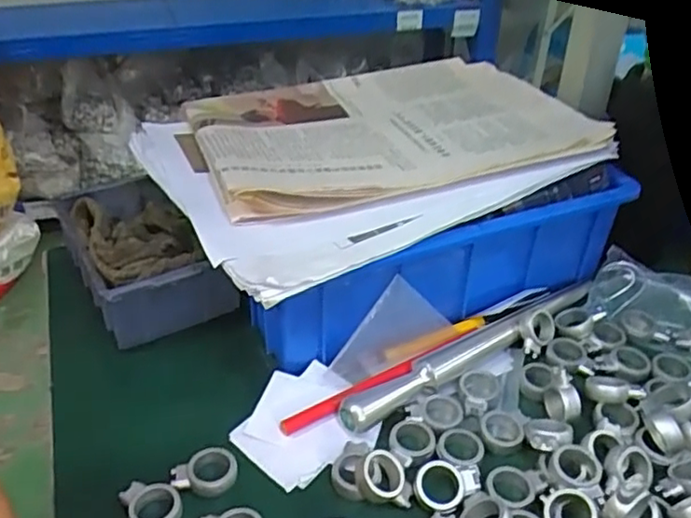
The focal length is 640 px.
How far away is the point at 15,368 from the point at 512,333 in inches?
59.78

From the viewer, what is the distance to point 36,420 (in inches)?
56.08

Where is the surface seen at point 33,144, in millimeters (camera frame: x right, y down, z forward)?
(-1270, -464, 2592)

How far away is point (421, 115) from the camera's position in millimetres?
496

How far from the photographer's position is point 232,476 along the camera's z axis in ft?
1.13

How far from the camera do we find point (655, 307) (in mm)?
465

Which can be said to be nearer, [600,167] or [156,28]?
[600,167]

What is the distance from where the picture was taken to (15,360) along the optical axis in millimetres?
1611

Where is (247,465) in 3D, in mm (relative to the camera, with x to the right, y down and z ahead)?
(-54, 115, 354)

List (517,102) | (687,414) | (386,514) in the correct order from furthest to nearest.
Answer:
(517,102)
(687,414)
(386,514)

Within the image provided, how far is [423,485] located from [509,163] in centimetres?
22.0

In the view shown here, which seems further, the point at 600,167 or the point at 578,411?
the point at 600,167

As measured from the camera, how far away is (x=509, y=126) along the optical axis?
470 millimetres

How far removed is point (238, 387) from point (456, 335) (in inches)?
5.81

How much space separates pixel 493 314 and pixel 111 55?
2.44 metres

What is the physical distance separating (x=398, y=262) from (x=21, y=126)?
102.67 inches

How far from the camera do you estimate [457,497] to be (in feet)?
1.09

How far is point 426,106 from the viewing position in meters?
0.52

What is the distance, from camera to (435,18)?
1.60 m

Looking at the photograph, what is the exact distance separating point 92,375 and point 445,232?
0.824ft

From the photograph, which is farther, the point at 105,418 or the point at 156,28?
the point at 156,28

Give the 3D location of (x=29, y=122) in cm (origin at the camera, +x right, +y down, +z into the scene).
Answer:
(-126.7, -54.7, 255.5)

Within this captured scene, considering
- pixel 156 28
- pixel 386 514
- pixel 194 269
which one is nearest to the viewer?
pixel 386 514
